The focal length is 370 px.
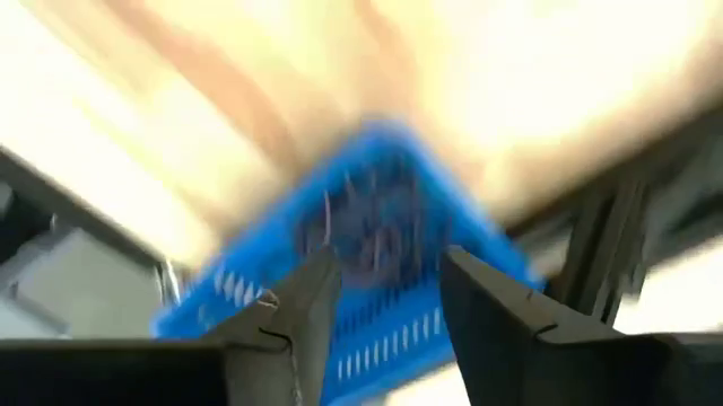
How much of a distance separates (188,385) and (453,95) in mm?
168

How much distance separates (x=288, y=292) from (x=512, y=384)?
0.045 m

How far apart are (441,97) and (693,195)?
12.8 centimetres

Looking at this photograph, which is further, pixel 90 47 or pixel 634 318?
pixel 634 318

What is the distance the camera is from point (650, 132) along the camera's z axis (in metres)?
0.183

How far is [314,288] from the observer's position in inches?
2.99

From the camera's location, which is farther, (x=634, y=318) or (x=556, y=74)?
(x=634, y=318)

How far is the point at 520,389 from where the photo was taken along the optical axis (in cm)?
6.5

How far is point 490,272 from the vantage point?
0.280 ft

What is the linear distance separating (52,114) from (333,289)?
188mm

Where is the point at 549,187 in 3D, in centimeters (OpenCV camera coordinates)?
(10.5, -0.7, 20.2)

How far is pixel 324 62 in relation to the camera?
168 millimetres

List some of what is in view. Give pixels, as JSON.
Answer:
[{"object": "blue mesh basket", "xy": [373, 259]}]

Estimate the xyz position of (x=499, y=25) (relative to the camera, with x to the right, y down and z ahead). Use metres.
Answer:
(0.061, -0.075, 0.158)

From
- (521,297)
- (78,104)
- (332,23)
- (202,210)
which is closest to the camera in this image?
(521,297)

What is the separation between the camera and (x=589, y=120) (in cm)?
18.0

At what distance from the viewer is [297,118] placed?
184mm

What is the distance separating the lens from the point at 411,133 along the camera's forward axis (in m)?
0.187
